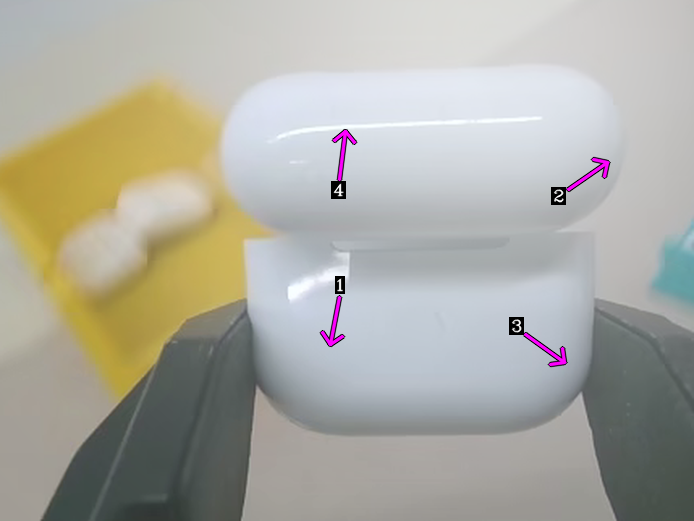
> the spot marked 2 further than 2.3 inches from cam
yes
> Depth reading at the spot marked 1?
roughly 3.5 inches
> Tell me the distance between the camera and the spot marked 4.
roughly 3.0 inches
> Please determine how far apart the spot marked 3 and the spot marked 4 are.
roughly 1.7 inches
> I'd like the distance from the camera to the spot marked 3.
roughly 3.4 inches
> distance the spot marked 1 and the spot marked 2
roughly 1.7 inches
